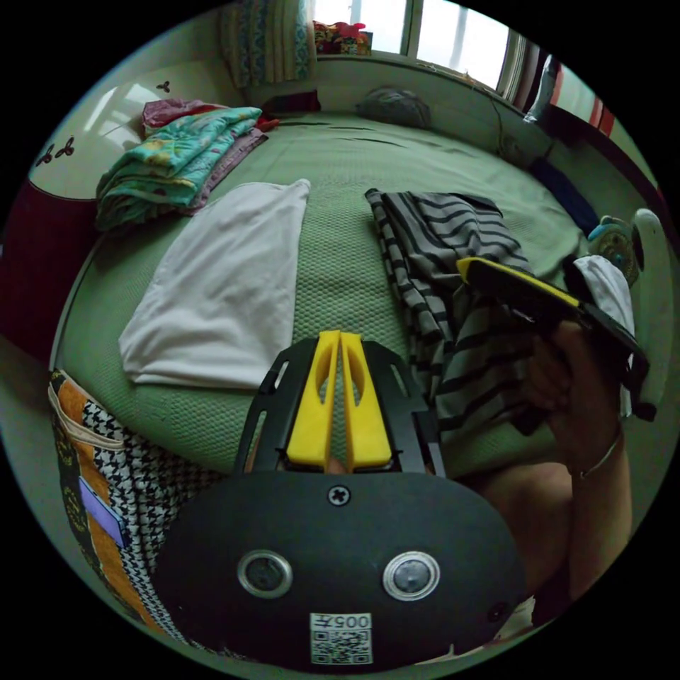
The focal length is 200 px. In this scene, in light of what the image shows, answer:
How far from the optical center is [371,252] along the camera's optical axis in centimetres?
22.9

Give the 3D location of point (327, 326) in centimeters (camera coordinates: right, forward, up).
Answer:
(-1.5, 20.5, 2.0)

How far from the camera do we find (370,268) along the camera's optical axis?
223 mm

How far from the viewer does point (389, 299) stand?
0.22 meters

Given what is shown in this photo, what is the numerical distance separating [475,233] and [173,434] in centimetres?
45.3

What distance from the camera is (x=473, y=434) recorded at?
18.1 cm

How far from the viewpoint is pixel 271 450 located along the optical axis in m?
0.06

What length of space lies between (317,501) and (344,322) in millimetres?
176

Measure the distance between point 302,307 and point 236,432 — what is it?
0.496 ft

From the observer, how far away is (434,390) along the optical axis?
0.572 feet

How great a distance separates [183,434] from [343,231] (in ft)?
1.05

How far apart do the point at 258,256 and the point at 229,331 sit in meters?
0.10

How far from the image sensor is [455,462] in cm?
17.9

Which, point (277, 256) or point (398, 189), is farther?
point (398, 189)

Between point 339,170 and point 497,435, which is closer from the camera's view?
point 497,435

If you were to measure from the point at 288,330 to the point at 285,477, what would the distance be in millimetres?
162

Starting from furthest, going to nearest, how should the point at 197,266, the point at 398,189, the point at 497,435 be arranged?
the point at 398,189 → the point at 197,266 → the point at 497,435

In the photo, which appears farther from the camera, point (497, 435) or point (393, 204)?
point (393, 204)

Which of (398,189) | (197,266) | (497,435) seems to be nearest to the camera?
(497,435)

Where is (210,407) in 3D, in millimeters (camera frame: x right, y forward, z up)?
(-142, 179, -67)

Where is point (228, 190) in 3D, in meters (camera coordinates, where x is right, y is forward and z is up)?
(-0.243, 0.304, 0.332)

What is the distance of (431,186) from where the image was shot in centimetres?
30.5

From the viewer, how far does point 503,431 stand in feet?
0.58
